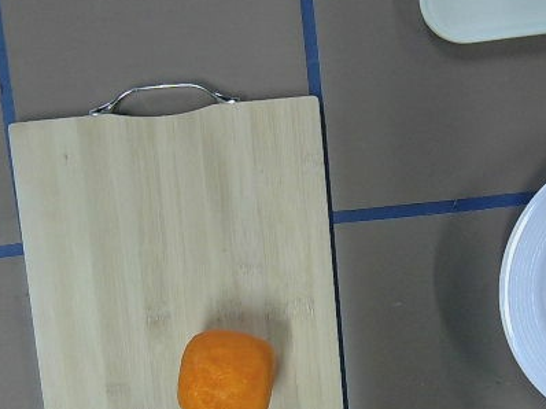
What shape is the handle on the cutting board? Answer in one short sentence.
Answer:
The handle is curved like a shallow arch.
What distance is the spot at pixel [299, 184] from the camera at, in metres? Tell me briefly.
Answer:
I'd estimate 0.505 m.
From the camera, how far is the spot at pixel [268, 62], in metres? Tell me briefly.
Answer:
The spot at pixel [268, 62] sits about 0.505 m away.
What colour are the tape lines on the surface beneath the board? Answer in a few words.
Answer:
Dark blue.
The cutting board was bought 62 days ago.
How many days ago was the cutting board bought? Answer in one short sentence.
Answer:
The cutting board was bought 62 days ago.
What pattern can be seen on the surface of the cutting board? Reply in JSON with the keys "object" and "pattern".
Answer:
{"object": "cutting board", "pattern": "wood grain stripes"}
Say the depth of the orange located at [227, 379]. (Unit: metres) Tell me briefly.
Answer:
Its depth is about 0.458 m.
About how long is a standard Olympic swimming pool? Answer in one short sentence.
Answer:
An Olympic swimming pool is 50 metres long.
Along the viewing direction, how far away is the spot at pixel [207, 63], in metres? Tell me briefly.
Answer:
It's roughly 0.509 m from the lens.
